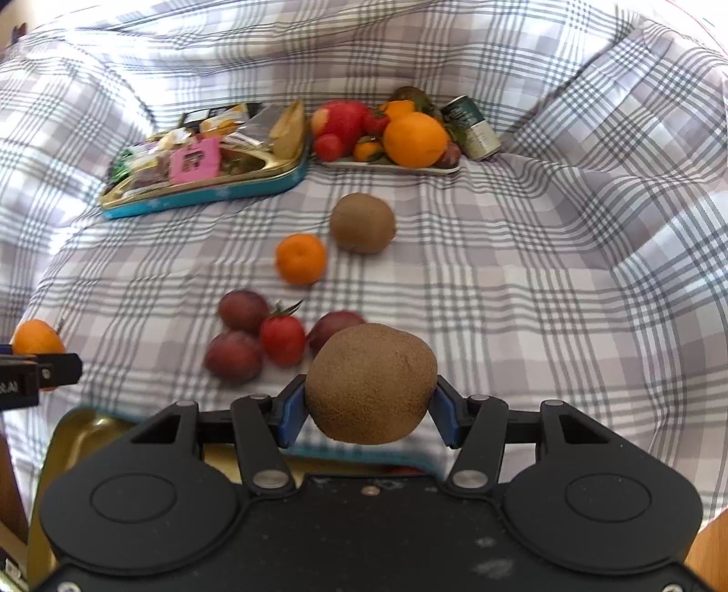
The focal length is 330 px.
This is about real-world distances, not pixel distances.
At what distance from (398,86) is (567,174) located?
28.4 cm

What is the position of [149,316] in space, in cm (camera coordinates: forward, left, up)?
(26.0, 20.3, -1.7)

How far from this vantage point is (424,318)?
26.3 centimetres

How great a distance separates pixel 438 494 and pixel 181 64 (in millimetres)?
580

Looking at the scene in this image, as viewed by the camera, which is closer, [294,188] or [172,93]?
[294,188]

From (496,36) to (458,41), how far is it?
0.054m

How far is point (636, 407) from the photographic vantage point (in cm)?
20.6

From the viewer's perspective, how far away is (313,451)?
0.632 feet

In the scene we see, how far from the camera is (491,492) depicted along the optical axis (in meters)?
0.052

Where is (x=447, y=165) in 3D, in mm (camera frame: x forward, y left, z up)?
(388, -91, 163)

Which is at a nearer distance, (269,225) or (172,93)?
(269,225)

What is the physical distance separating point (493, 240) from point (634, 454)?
29.1cm

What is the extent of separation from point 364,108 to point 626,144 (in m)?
0.311

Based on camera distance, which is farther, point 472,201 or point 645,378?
point 472,201

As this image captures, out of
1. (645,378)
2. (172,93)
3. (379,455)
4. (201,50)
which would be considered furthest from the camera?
(172,93)

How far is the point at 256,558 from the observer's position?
37 mm

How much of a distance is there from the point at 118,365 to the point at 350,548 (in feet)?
0.933

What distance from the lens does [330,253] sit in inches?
12.04

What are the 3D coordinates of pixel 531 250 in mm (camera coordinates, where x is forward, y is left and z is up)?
(313, -158, 48)

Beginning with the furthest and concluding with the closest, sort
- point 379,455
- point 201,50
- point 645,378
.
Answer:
point 201,50
point 645,378
point 379,455

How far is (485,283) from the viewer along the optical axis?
284 millimetres

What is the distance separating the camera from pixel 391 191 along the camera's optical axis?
0.370 meters

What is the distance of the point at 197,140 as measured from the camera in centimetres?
37.6
